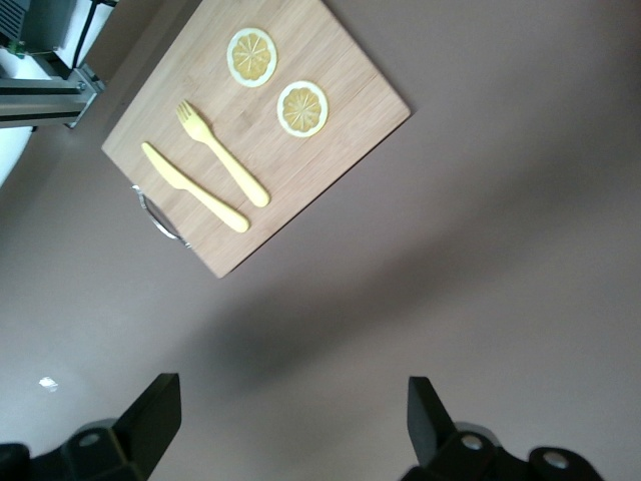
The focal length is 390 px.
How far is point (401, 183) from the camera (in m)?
0.443
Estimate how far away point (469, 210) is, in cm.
43.5
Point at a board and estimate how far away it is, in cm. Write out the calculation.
Location: (255, 130)
Endpoints: (175, 39), (315, 198)
Size in the image = √((315 − 175)² + (198 − 39)²) = 212 px
True size ≈ 24.4 cm
Depth = focal length × true size / size in the image = 390 × 24.4 / 212 = 44.9 cm
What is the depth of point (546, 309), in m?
0.451
